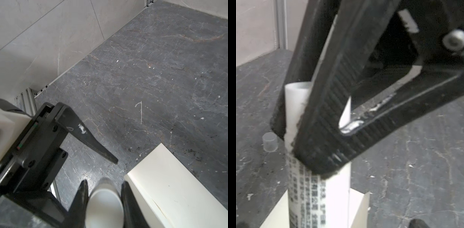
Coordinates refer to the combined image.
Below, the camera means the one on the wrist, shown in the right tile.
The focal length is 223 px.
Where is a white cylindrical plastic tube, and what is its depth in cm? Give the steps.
Position in the image: (316, 197)
Endpoints: (288, 202), (349, 199)
Span in the image = √((349 - 288)² + (202 - 199)²) = 61 px
Physical span ≈ 2.3 cm
Depth = focal length × physical span / span in the image = 223 × 2.3 / 61 = 8.4 cm
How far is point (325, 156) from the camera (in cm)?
7.0
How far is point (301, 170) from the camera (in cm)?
7.7
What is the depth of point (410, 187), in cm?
36.6
